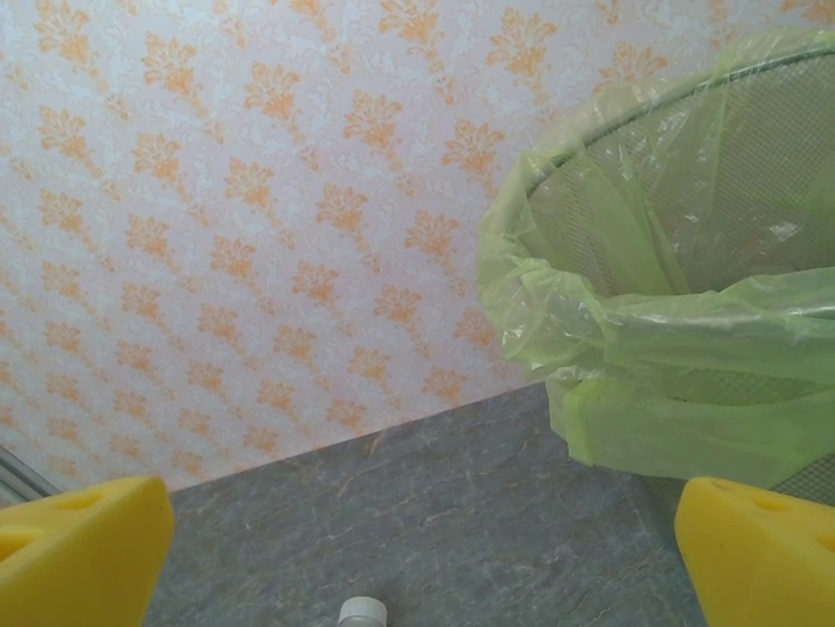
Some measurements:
Left or right of the claw is the translucent light-green bag-lined bin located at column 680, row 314? Tell me briefly. Right!
Along the approach vector, what's the offset from the TCP to the translucent light-green bag-lined bin in cm? Roughly is fine. Tell me briefly. Estimated 9 centimeters.
